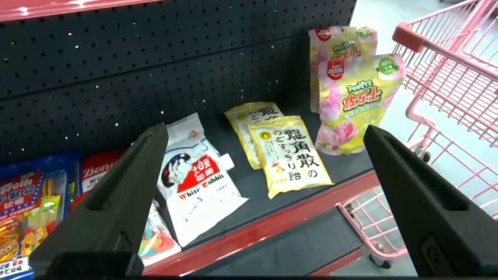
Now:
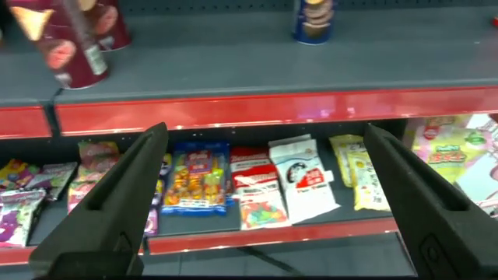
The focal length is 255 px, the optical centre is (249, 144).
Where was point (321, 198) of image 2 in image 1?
[219, 196]
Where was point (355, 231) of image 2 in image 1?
[277, 226]
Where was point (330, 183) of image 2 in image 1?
[229, 172]
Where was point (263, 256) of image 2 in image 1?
out of view
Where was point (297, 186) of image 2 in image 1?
[180, 188]
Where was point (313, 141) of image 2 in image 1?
[199, 119]
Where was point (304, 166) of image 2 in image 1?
[188, 158]
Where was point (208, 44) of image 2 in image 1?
out of view
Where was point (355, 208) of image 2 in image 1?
[270, 196]
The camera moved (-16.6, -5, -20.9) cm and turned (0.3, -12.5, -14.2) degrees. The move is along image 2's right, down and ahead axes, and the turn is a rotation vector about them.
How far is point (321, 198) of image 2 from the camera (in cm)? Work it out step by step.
Same point in image 1: (219, 196)
Lens distortion: small
Without the rotation = (219, 196) rotated by (-0.3, 12.5, 14.2) degrees = (262, 195)
Parallax in x = 262 - 321 = -59 px
Pixels from centre = 262 - 249 = 13 px
Depth = (focal length · move right - pixels from centre · move ahead) / parallax = (255 · (-16.6) - 13 · (-20.9)) / (-59) = (-4233 - (-271.7)) / (-59) = -3961.3 / (-59) = 67.1 cm
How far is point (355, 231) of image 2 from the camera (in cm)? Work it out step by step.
Same point in image 1: (277, 226)
Lens distortion: small
Without the rotation = (277, 226) rotated by (-0.3, 12.5, 14.2) degrees = (313, 242)
Parallax in x = 313 - 355 = -42 px
Pixels from centre = 313 - 249 = 64 px
Depth = (focal length · move right - pixels from centre · move ahead) / parallax = (255 · (-16.6) - 64 · (-20.9)) / (-42) = (-4233 - (-1337.6)) / (-42) = -2895.4 / (-42) = 68.9 cm
